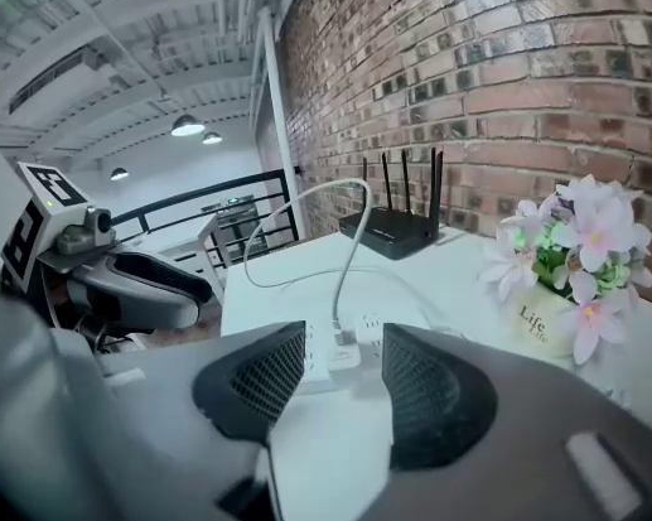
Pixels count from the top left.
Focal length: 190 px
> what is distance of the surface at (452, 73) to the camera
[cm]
~25.6 centimeters
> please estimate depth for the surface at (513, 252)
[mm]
~136 millimeters
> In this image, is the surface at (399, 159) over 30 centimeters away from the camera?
yes
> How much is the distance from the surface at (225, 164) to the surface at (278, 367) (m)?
~5.242 meters
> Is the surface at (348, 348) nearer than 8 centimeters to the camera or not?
no
